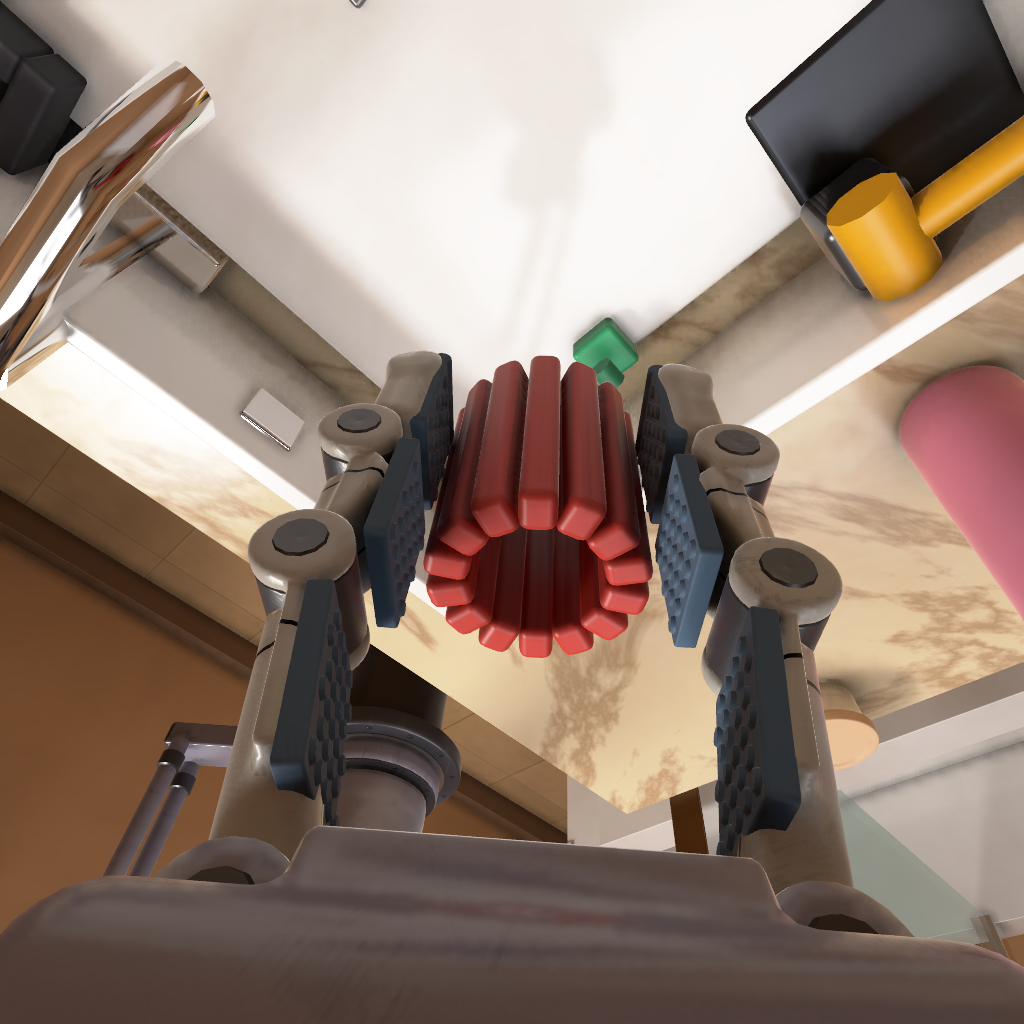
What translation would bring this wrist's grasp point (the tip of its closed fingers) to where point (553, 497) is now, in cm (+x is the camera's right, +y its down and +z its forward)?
(0.0, 1.1, -2.2)

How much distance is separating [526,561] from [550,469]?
1.52 inches

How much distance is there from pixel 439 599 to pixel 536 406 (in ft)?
0.143

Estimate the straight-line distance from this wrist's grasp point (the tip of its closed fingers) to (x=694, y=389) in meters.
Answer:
0.032

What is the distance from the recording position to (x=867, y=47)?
27.4 cm

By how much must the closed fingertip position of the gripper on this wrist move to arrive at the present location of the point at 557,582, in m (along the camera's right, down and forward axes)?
(0.003, 0.029, 0.009)

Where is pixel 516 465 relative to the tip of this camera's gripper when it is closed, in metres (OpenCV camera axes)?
(-0.006, 0.004, -0.009)

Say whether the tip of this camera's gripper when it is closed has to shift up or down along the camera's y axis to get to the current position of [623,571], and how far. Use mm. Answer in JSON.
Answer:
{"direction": "down", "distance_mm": 24}

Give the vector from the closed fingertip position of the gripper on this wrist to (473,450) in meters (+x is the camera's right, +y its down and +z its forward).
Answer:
(-0.015, 0.001, -0.001)

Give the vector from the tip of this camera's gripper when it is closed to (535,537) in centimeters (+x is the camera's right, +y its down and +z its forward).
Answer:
(-0.1, 1.9, 2.2)

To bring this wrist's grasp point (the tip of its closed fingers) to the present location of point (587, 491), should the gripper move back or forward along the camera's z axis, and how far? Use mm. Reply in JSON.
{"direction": "back", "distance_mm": 20}

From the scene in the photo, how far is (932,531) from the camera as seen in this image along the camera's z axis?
440 millimetres

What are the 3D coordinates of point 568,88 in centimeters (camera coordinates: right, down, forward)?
(2.4, -18.0, 29.1)

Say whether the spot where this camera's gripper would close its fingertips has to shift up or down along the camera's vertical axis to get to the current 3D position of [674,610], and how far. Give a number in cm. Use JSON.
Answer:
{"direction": "down", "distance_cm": 2.9}

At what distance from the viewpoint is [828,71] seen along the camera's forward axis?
280 millimetres

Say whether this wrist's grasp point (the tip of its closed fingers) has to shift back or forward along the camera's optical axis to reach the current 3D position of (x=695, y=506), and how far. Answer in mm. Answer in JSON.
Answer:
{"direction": "back", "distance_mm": 32}

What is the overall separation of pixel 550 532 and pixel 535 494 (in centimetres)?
4.7

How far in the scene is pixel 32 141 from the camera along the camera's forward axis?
11.69 inches

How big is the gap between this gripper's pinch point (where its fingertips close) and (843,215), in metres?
0.205

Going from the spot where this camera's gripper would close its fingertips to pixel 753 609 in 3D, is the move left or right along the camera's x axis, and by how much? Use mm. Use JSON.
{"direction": "right", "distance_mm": 25}
